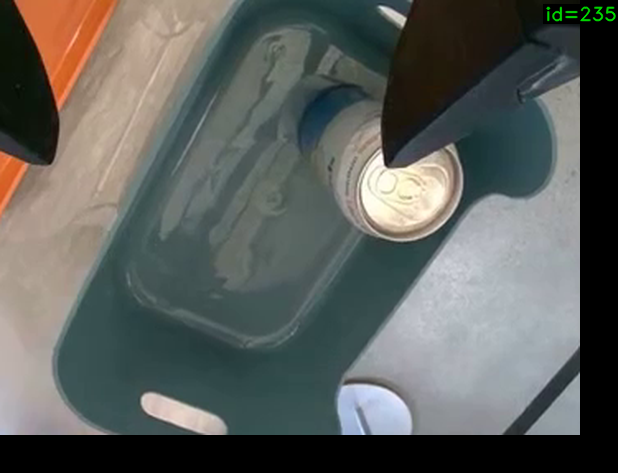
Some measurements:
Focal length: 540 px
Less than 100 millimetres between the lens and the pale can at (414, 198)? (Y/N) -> N
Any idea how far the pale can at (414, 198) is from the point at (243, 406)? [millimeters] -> approximately 200 millimetres
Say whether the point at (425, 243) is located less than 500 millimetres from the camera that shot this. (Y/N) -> Y
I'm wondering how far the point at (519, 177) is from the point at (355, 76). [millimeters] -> approximately 127 millimetres
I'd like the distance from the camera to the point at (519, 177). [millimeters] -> approximately 296 millimetres
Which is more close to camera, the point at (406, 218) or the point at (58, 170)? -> the point at (406, 218)
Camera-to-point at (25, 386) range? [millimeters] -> approximately 412 millimetres
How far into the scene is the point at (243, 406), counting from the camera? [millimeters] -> approximately 370 millimetres
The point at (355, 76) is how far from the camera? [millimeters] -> approximately 359 millimetres
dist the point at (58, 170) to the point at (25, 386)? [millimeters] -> approximately 182 millimetres
